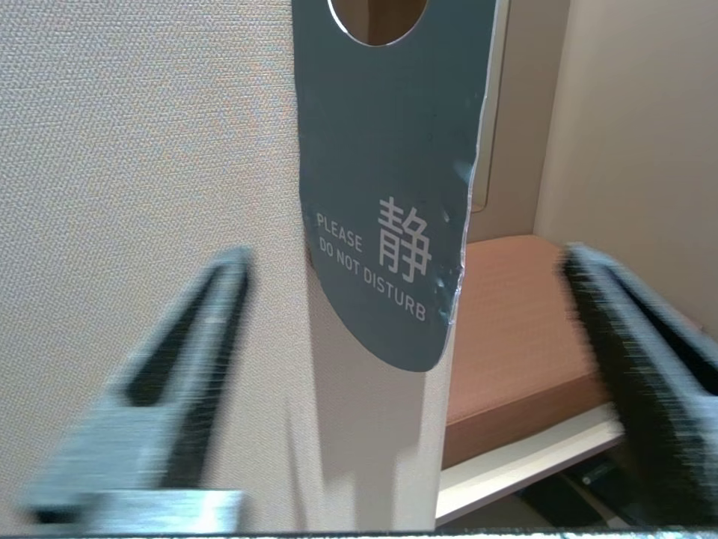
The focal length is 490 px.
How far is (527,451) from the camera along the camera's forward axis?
664 mm

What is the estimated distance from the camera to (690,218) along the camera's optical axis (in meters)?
0.797

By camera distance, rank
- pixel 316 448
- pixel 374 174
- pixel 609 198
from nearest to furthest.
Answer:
1. pixel 374 174
2. pixel 316 448
3. pixel 609 198

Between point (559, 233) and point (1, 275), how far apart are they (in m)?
1.045

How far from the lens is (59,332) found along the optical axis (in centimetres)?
21.7

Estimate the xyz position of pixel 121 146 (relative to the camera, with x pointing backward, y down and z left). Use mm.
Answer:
(-198, -50, 96)

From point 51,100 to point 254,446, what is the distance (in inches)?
8.21

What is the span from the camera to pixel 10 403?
0.722 ft

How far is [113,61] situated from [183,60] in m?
0.026

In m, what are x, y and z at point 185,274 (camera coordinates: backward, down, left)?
(-0.232, 0.002, 0.082)

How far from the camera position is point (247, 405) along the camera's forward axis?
27.9 cm

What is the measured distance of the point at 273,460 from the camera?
305 mm

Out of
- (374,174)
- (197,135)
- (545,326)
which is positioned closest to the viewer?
(374,174)

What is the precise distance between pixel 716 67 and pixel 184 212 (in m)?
0.843

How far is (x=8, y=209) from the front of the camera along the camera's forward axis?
19.1 centimetres

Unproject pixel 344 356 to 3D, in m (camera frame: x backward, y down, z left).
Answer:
(-0.297, 0.053, 0.009)

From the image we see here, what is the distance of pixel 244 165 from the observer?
0.222m

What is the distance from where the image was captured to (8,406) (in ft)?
0.721

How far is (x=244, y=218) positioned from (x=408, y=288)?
0.322 ft

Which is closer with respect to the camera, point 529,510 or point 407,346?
point 407,346

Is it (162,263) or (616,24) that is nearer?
(162,263)

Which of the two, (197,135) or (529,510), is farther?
(529,510)

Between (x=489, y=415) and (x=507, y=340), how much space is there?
154 mm
